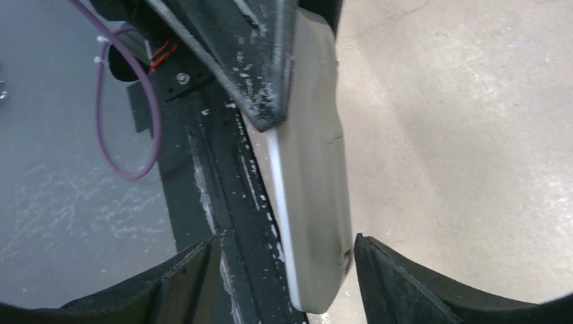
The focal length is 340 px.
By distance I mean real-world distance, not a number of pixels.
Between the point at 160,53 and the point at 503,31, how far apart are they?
36.3 cm

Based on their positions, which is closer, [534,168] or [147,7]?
[534,168]

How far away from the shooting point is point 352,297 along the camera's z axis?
0.29 metres

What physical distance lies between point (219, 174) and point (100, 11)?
200 mm

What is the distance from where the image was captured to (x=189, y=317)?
97mm

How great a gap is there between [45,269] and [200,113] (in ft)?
0.91

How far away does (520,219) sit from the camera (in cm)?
26.3

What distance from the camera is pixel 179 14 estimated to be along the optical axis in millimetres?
116

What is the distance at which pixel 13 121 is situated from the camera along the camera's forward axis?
480 mm

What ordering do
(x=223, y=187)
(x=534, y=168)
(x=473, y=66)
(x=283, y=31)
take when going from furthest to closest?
(x=223, y=187), (x=473, y=66), (x=534, y=168), (x=283, y=31)

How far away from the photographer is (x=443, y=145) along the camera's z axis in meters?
0.29

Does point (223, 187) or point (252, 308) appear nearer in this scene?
point (252, 308)

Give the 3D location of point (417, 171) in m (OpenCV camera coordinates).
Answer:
(0.117, 0.008, 0.297)

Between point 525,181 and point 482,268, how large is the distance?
0.261ft

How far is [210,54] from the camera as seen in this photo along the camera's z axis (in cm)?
11.9

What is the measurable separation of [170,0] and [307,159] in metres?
0.07

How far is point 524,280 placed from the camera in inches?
9.98

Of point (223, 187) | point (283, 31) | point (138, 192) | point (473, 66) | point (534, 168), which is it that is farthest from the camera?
point (138, 192)

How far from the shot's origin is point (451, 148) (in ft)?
0.95

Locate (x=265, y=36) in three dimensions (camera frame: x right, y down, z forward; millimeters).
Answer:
(-7, -41, 112)

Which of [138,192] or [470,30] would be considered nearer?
[470,30]

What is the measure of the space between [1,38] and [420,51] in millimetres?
613

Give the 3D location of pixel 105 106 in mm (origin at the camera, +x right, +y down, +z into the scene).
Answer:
(-230, -70, 428)
